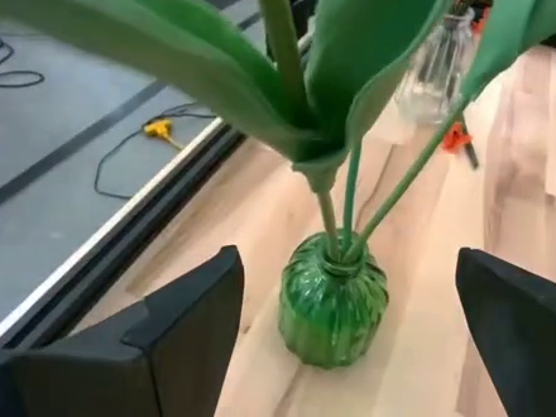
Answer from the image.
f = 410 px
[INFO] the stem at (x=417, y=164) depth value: 18 cm.
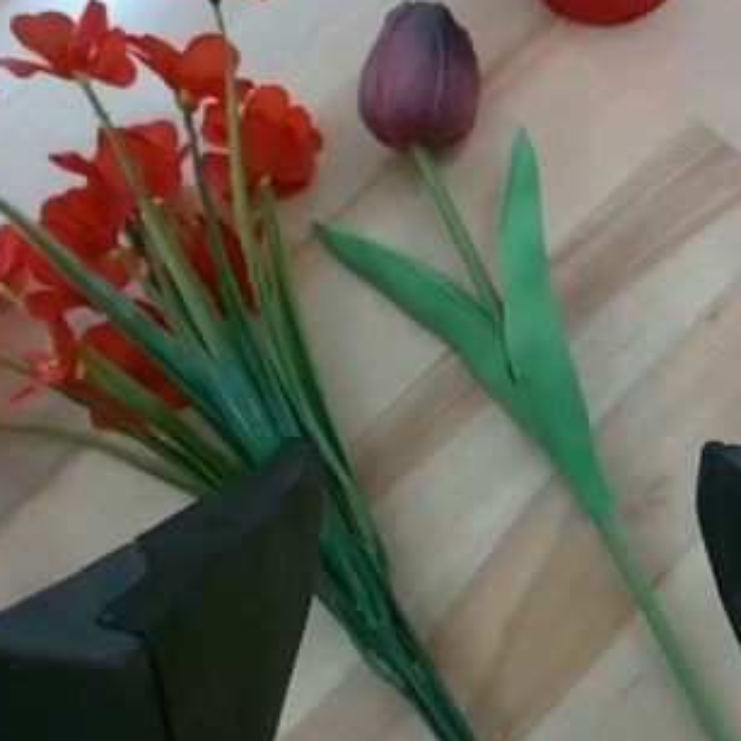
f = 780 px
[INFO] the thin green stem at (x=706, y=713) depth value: 20 cm.
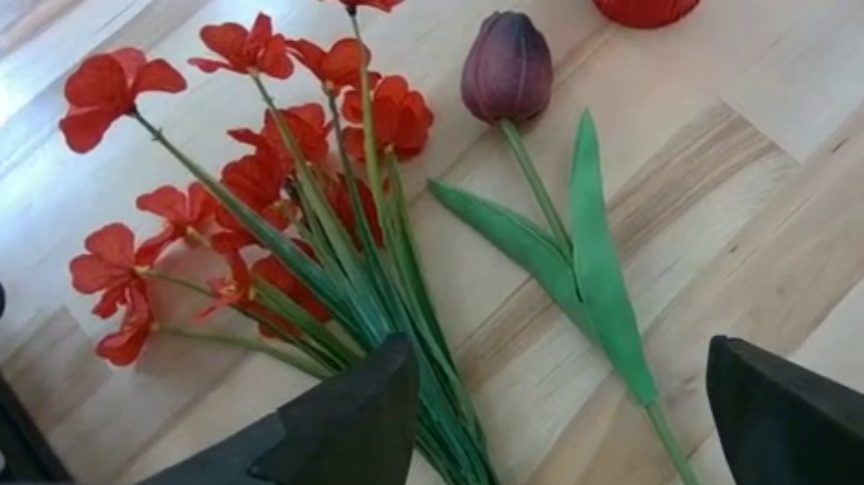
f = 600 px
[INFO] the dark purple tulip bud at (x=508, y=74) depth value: 22 cm.
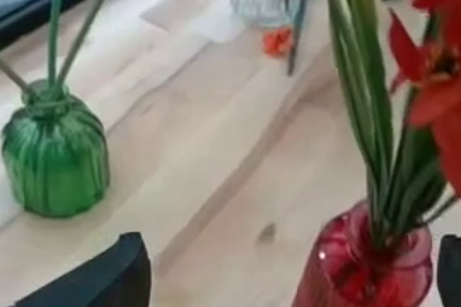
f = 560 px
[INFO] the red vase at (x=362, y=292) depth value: 22 cm.
